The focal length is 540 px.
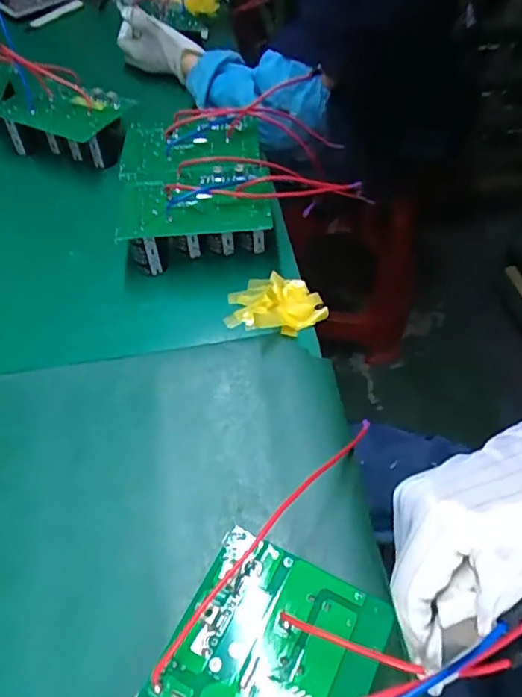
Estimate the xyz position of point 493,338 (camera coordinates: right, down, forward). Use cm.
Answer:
(56.0, -2.4, 129.8)

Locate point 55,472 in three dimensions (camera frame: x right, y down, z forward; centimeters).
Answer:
(-16.4, 9.9, 43.0)

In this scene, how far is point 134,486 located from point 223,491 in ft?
0.229

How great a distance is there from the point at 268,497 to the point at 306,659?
0.131 m

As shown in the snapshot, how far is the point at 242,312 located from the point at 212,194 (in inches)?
5.03

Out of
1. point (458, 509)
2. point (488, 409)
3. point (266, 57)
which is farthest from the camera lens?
point (488, 409)

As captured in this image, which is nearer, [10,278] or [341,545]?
[341,545]

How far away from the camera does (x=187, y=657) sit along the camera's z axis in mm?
305

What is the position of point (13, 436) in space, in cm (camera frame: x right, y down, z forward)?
(-20.7, 7.4, 45.2)

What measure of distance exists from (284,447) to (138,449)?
12.1 centimetres

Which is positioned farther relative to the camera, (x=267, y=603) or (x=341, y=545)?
(x=341, y=545)

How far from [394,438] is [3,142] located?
63.0cm

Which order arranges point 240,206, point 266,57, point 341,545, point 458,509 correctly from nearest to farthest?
point 458,509 → point 341,545 → point 240,206 → point 266,57

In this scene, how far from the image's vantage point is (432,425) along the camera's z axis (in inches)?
51.75

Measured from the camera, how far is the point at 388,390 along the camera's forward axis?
4.281 feet

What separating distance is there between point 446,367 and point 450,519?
1.114 meters

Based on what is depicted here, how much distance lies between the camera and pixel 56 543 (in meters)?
0.403

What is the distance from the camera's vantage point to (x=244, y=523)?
15.90 inches

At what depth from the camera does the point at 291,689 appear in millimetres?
295

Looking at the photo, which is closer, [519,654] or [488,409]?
[519,654]

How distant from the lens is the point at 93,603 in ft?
1.253

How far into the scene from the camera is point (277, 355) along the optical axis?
19.75 inches

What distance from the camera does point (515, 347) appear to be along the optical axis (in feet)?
4.219
